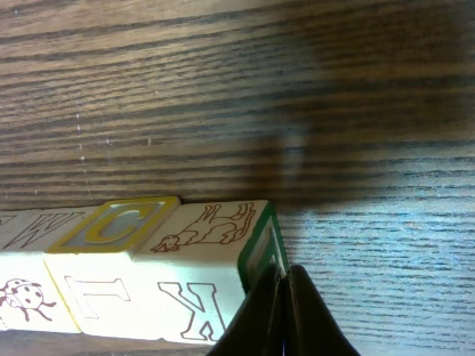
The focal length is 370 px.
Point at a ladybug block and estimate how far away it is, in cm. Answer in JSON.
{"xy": [23, 297], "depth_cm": 11.1}
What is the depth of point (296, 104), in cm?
9.8
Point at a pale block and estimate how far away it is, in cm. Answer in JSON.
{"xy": [7, 265], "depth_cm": 10.7}
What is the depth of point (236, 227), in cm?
10.0
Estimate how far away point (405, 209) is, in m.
0.102
